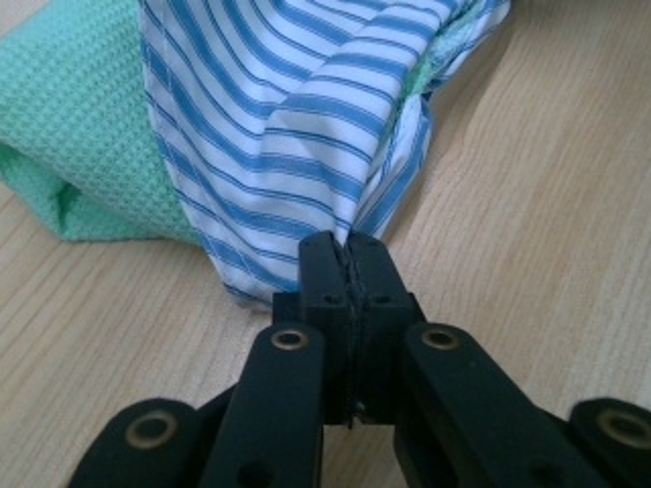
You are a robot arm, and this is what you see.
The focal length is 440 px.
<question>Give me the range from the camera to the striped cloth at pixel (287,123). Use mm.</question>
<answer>100mm</answer>
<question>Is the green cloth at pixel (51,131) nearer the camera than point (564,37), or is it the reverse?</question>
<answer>the green cloth at pixel (51,131)</answer>
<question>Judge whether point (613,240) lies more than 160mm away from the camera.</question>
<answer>no</answer>
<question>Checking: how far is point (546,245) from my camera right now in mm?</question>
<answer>120mm</answer>
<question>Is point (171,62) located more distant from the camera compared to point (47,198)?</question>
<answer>no</answer>
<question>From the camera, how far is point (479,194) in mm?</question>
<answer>127mm</answer>
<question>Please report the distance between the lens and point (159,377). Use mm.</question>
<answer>111mm</answer>
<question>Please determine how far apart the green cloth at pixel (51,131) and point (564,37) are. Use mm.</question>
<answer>156mm</answer>
